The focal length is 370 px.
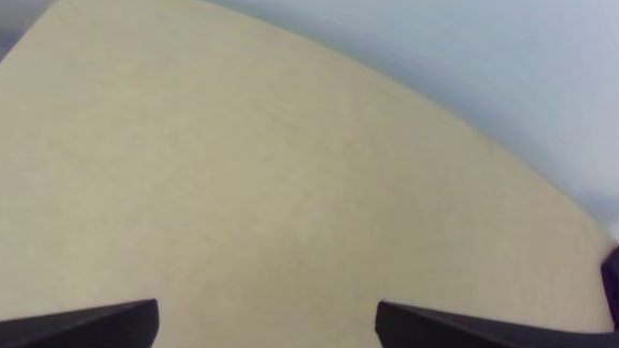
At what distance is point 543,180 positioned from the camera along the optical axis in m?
0.538

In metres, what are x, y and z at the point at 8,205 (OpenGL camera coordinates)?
(-0.245, -0.018, -0.226)

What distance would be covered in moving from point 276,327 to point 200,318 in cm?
6.2

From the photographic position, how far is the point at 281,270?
0.973 ft

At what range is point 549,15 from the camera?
0.360 meters

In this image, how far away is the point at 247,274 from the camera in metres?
0.284

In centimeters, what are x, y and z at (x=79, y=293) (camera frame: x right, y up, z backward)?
(-17.0, -8.6, -22.4)

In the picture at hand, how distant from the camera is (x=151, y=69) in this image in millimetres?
337

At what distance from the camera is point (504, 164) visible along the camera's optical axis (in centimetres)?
49.8

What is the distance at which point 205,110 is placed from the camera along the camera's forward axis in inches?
13.35

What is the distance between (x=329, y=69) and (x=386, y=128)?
0.097 m

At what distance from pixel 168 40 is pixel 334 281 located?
30.2cm

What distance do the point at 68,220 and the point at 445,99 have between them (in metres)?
0.494

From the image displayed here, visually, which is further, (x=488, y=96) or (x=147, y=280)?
(x=488, y=96)

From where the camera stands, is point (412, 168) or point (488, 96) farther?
point (488, 96)

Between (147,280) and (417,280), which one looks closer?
(147,280)

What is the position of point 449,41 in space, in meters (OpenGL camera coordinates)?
(0.184, 0.175, -0.433)

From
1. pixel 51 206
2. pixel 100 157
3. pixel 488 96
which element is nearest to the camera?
pixel 51 206

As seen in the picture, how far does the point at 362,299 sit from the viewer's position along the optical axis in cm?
31.3

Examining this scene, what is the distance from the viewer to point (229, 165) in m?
0.323

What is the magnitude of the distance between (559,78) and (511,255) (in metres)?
0.262

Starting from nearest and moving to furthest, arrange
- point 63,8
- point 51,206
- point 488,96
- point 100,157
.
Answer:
point 51,206 → point 100,157 → point 63,8 → point 488,96

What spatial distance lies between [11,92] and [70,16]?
0.401ft
